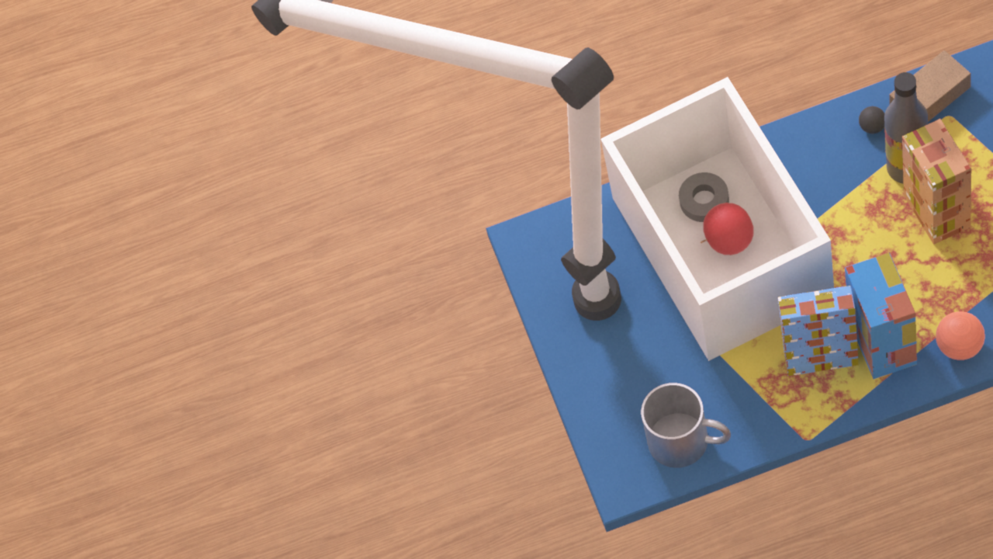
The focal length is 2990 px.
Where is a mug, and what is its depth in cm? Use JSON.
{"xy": [678, 425], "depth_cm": 414.1}
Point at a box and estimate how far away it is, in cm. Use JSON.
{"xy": [937, 181], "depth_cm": 407.8}
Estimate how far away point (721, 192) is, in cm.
428.3
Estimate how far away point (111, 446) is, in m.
5.20
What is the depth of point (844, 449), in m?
5.01
